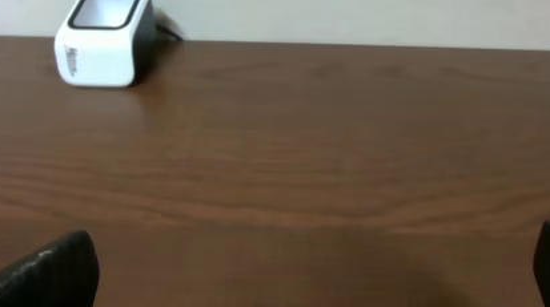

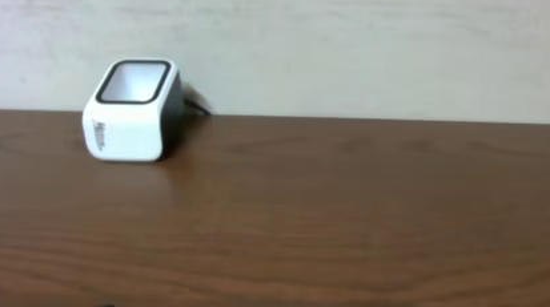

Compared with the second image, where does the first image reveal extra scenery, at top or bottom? bottom
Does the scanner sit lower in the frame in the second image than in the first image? yes
